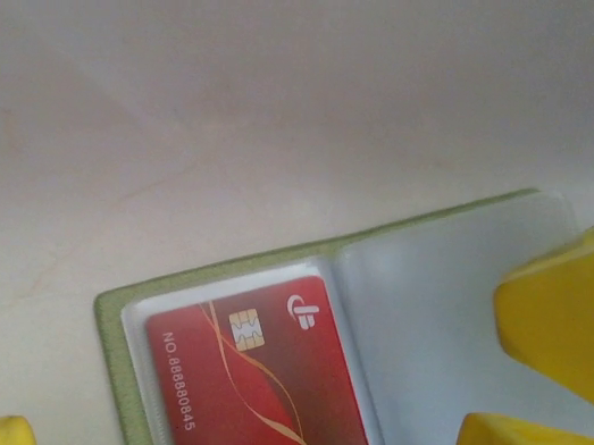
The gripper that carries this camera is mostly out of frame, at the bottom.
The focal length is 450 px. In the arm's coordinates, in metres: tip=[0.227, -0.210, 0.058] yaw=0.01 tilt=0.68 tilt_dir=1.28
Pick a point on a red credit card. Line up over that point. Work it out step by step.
Red credit card: pixel (264, 413)
Where the gripper would land: (218, 419)
Offset right in the picture ~ 0.013 m
Offset up in the picture ~ 0.001 m
Picture right, in the arm's axes = (cos(yaw), sin(yaw)) = (cos(0.01), sin(0.01)) = (1.000, 0.010)
Picture up, in the arm's axes = (-sin(yaw), cos(yaw)) = (-0.010, 1.000)
Move = offset right * picture right + offset up * picture up = 0.013 * (1.000, 0.010) + 0.001 * (-0.010, 1.000) = (0.013, 0.001) m
Target = tip + move = (0.227, -0.210) + (0.013, 0.001) = (0.240, -0.209) m
Distance to move = sqrt(0.013**2 + 0.001**2) = 0.013 m
Lined up to begin with (within 0.02 m)? 0.013 < 0.02, so yes
